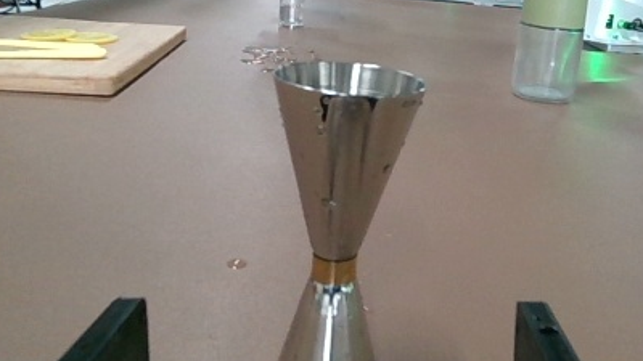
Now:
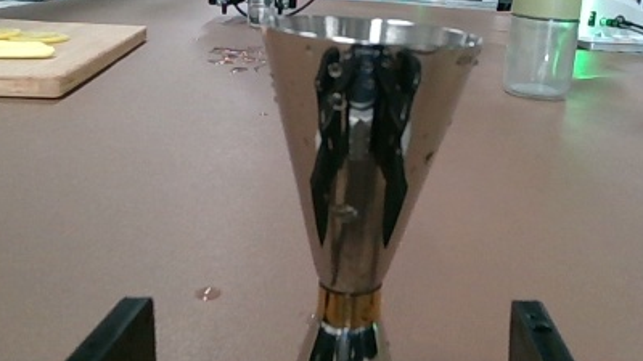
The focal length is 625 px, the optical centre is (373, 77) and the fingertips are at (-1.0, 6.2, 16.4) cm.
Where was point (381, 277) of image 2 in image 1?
[355, 250]
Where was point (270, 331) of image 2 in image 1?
[284, 293]
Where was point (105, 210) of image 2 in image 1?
[154, 196]
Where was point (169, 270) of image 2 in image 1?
[206, 245]
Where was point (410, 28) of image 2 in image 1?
[380, 73]
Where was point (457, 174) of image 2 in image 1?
[456, 170]
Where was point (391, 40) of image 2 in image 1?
[364, 86]
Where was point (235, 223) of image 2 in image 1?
[260, 209]
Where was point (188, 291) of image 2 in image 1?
[221, 261]
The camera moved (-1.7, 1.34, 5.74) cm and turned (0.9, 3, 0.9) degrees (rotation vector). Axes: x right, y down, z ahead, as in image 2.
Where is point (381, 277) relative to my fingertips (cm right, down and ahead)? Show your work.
In image 1: (355, 250)
Lens distortion: small
With the camera's turn undone = (355, 250) rotated by (-0.9, -3, -0.9) degrees = (325, 262)
Shift in x = 325 - 381 = -56 px
Pixels from centre = 325 - 373 = -48 px
Depth = (focal length * move right - pixels from centre * move ahead) / shift = (625 * (-1.7) - (-48) * 5.74) / (-56) = (-1062.5 - (-275.52)) / (-56) = -786.98 / (-56) = 14.1 cm
Right of the camera = (x - centre x) * depth / focal length = (381 - 373) * 14.1 / 625 = 0.2 cm
Down from the camera = (y - centre y) * depth / focal length = (277 - 77) * 14.1 / 625 = 4.5 cm
From the fingertips = (right, down, depth) - fingertips = (0.2, 4.5, 14.1) - (-1.0, 6.2, 16.4) = (1.2, -1.7, -2.3) cm
Between the fingers? no
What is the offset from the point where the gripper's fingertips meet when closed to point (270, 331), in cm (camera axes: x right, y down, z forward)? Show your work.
In image 1: (284, 293)
Lens distortion: small
With the camera's turn undone = (284, 293) rotated by (-0.9, -3, -0.9) degrees = (253, 308)
Shift in y = 308 - 331 = -23 px
Pixels from centre = 308 - 77 = 231 px
Depth = (focal length * move down - pixels from centre * move ahead) / shift = (625 * 1.34 - 231 * 5.74) / (-23) = (837.5 - 1325.94) / (-23) = -488.44 / (-23) = 21.2 cm
Right of the camera = (x - centre x) * depth / focal length = (270 - 373) * 21.2 / 625 = -3.5 cm
Down from the camera = (y - centre y) * depth / focal length = (331 - 77) * 21.2 / 625 = 8.6 cm
From the fingertips = (right, down, depth) - fingertips = (-3.5, 8.6, 21.2) - (-1.0, 6.2, 16.4) = (-2.5, 2.4, 4.8) cm
Between the fingers? no
